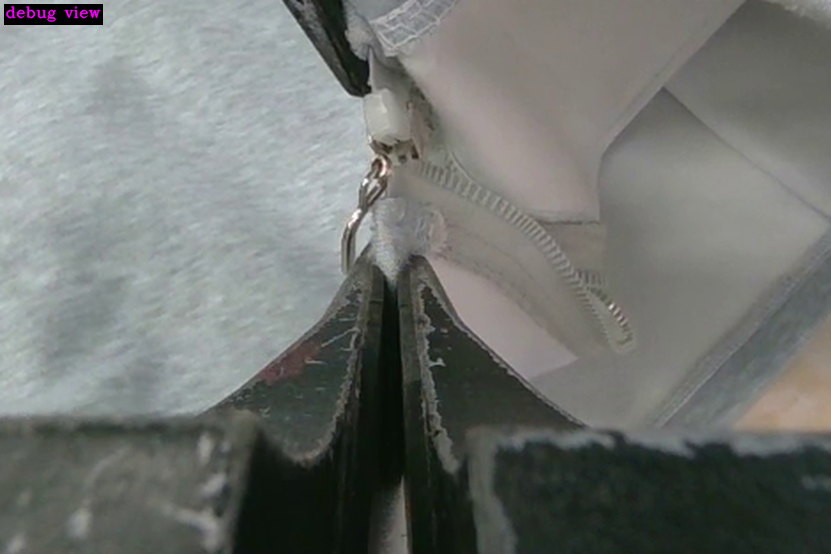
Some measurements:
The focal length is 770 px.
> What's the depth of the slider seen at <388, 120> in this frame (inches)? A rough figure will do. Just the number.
5
